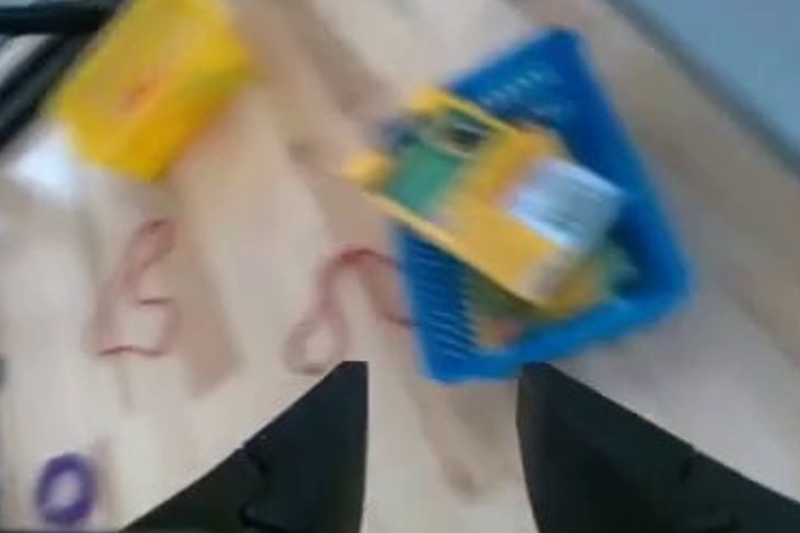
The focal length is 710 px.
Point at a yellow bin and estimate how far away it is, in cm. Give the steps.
Pixel: (170, 33)
Edge pixels: (88, 158), (221, 0)
Apparent size = √((221 - 88)² + (158 - 0)²) = 207 px
True size ≈ 15.4 cm
Distance from the camera = focal length × true size / apparent size = 710 × 15.4 / 207 = 52.8 cm
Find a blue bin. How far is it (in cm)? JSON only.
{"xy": [533, 88], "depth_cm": 36.1}
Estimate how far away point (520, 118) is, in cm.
37.1
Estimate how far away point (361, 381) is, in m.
0.098
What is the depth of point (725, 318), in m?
0.309
